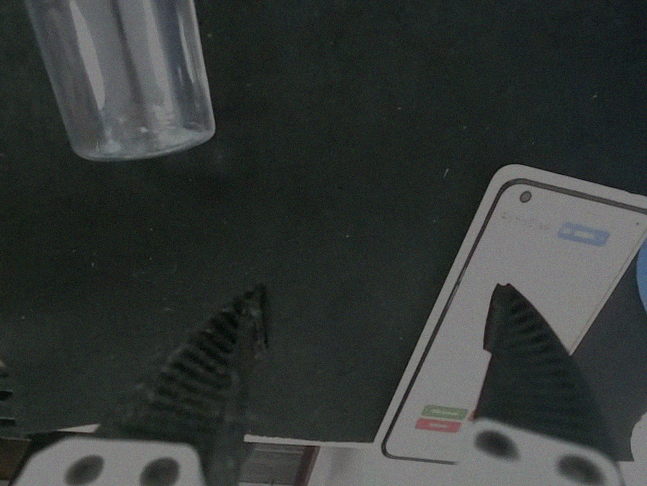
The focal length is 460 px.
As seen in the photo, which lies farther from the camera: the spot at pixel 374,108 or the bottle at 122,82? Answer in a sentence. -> Measured from the camera, the farther of the spot at pixel 374,108 and the bottle at 122,82 is the spot at pixel 374,108.
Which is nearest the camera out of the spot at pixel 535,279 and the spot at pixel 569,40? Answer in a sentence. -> Depth-wise, of the spot at pixel 535,279 and the spot at pixel 569,40, the nearer is the spot at pixel 569,40.
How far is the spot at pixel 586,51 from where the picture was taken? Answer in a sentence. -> The depth of the spot at pixel 586,51 is 16.3 centimeters.
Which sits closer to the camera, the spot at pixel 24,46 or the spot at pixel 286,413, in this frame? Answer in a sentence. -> In the depth comparison of the spot at pixel 24,46 and the spot at pixel 286,413, the closer one is the spot at pixel 24,46.
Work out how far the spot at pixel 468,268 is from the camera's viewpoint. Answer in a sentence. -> As far as I can tell, the spot at pixel 468,268 is 19.7 centimeters from the camera.
